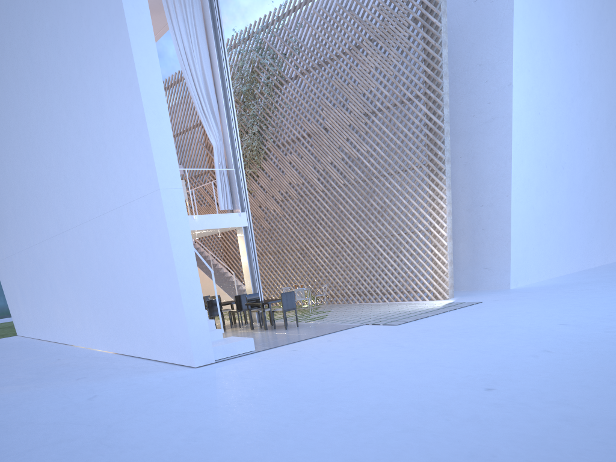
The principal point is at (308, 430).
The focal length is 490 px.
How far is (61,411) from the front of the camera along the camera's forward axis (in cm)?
333

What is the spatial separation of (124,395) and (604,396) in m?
2.97

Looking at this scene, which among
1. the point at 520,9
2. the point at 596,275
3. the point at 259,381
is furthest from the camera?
the point at 596,275

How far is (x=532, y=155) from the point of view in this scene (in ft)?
22.1

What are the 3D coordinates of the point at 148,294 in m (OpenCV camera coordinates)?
(-1.45, -1.23, 4.48)

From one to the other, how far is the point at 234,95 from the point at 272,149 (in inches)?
45.5

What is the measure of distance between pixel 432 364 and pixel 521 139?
16.6 feet

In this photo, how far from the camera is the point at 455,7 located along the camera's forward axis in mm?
6405

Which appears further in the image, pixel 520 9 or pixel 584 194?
pixel 584 194

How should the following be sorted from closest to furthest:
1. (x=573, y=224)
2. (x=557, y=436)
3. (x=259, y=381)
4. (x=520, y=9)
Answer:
1. (x=557, y=436)
2. (x=259, y=381)
3. (x=520, y=9)
4. (x=573, y=224)

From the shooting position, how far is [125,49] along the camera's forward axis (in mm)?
3515

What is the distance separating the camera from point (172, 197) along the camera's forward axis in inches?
150

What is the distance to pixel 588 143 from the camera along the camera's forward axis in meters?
7.65

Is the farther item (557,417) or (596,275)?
(596,275)

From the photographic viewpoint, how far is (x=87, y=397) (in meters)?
3.62

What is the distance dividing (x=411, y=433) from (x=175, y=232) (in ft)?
9.08

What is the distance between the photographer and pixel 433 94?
5925mm

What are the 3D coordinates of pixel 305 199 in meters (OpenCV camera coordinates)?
(-0.04, -3.64, 7.80)

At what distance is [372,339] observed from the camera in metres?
4.48

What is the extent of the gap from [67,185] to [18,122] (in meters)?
1.48

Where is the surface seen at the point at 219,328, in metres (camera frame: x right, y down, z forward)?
(-1.21, -1.39, 6.73)

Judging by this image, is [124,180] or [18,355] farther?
[18,355]

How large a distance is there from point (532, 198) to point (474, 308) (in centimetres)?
266
